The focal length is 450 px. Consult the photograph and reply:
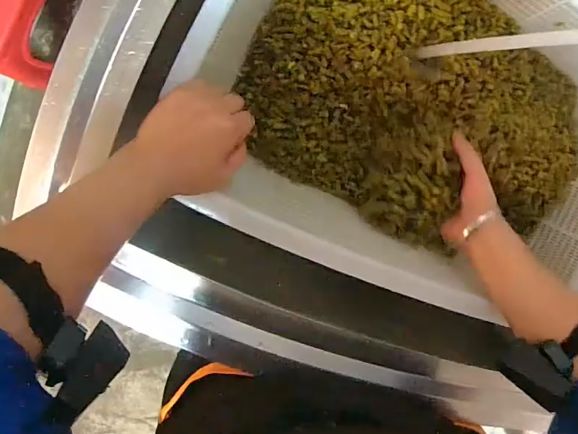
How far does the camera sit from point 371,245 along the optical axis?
0.457 meters

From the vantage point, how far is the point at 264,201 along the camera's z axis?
0.455 meters

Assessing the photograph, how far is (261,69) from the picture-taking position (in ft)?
1.500

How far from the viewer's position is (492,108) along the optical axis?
0.438 metres

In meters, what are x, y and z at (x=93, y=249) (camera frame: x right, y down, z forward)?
(-0.130, 0.023, 0.274)

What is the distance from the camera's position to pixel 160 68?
0.349 meters

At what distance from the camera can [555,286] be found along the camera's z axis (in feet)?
1.144

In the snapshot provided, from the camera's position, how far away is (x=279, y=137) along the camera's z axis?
0.468 m

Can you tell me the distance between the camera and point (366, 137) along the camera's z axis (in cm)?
48.0

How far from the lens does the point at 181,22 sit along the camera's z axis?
1.113ft

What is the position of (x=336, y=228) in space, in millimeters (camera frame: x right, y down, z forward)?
(48, 12, 457)
